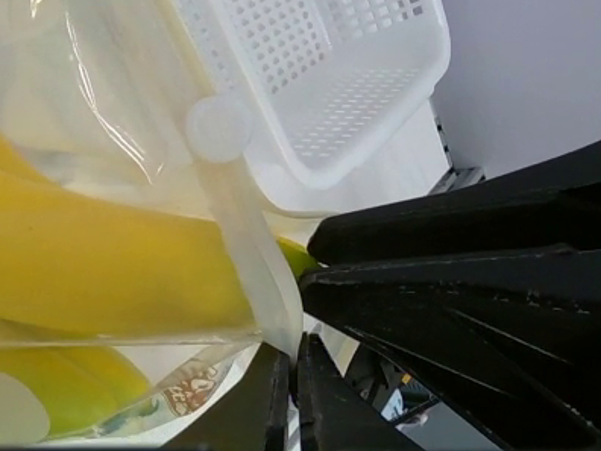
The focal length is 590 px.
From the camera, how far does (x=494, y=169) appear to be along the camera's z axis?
0.800 meters

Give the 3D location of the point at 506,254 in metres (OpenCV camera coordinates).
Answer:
(0.047, 0.007, 0.135)

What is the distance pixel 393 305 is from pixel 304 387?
0.045 meters

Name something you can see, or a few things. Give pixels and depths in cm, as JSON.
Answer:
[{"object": "bananas", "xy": [0, 239], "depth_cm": 14.8}]

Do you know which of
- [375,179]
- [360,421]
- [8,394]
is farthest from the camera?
[375,179]

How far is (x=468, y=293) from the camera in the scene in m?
0.132

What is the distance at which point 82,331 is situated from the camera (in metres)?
0.151

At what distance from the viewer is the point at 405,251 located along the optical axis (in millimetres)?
156

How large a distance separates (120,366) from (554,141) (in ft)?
2.295

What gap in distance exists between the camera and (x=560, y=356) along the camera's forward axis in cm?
13.8

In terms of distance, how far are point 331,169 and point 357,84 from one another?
0.491 ft

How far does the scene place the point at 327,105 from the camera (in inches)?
19.05

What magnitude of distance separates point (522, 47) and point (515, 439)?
0.646 meters

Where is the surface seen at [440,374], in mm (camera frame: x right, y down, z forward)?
(37, 39, 152)

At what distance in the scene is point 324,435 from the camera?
0.266 ft

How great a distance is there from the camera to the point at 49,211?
0.151 metres

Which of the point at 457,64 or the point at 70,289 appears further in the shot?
the point at 457,64

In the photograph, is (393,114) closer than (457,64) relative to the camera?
Yes
